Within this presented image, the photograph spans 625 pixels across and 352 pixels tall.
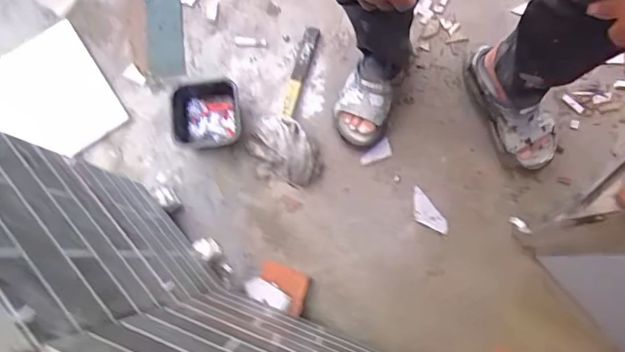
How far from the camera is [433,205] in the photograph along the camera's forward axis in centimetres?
104.5

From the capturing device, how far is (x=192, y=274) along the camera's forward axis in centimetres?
82.7

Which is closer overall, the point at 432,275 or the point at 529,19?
the point at 529,19

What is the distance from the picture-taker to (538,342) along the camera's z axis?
96.7cm

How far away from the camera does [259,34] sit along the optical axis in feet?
3.743

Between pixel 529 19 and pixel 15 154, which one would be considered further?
pixel 529 19

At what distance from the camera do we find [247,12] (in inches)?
44.92

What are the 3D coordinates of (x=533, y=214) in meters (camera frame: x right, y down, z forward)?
(0.518, 0.090, 1.062)

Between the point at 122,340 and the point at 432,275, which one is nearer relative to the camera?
the point at 122,340

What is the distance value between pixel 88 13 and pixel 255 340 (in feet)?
3.037

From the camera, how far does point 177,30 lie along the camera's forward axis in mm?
1123

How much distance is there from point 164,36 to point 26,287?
853 millimetres

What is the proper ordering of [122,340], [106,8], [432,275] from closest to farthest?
[122,340] → [432,275] → [106,8]

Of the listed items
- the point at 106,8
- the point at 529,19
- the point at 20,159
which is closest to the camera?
the point at 20,159

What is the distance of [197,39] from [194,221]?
0.455m

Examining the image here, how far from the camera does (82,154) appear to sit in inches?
40.89

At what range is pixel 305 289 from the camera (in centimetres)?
97.9

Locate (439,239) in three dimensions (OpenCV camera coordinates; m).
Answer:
(0.288, 0.144, 1.031)

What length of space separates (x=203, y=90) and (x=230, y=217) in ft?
1.030

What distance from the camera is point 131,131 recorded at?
108.6cm

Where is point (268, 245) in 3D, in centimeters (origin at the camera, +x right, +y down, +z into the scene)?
(-10.1, 15.9, 103.4)

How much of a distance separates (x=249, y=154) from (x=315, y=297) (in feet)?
1.198

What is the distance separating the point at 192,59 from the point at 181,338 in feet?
2.607
